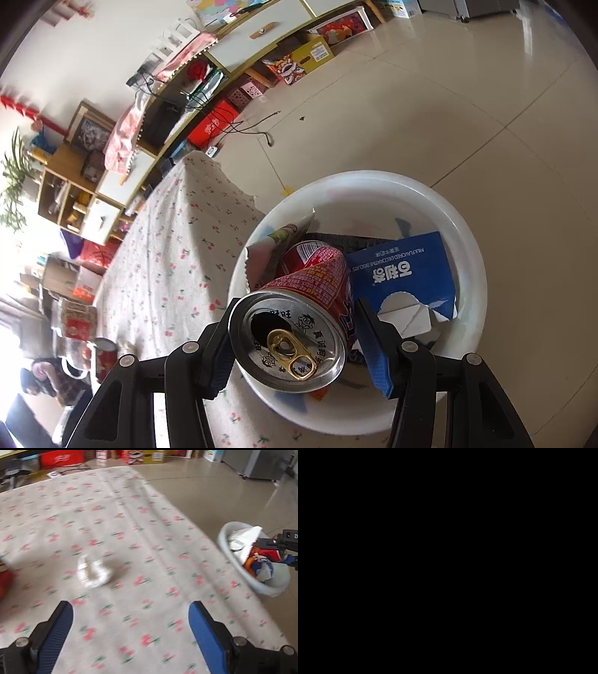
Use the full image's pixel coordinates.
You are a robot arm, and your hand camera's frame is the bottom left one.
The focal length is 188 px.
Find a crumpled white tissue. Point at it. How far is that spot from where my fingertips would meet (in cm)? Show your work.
Where the fingertips would meet: at (130, 604), depth ~ 13.1 cm
Crumpled white tissue: at (94, 572), depth ~ 21.6 cm
Ahead = object depth - fingertip depth = 21.6 - 13.1 = 8.5 cm
Right of the fingertips ~ -4.2 cm
Down from the fingertips ~ -1.6 cm
Total distance = sqrt(ahead**2 + right**2 + down**2) = sqrt(8.5**2 + (-4.2)**2 + (-1.6)**2) = 9.6 cm
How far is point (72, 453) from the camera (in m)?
1.02
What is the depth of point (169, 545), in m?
0.28
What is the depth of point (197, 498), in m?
0.97
